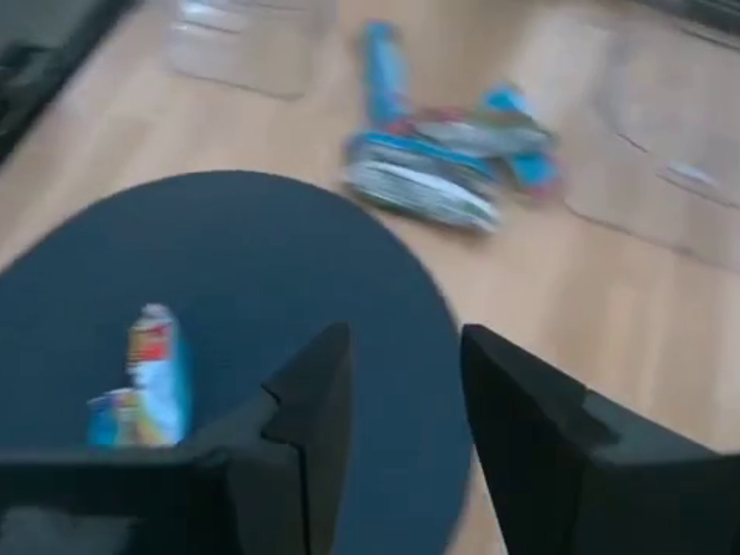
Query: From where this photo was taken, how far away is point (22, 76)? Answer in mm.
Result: 411 mm
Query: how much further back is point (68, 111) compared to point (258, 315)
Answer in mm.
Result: 57 mm
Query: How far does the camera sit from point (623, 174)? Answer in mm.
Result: 473 mm
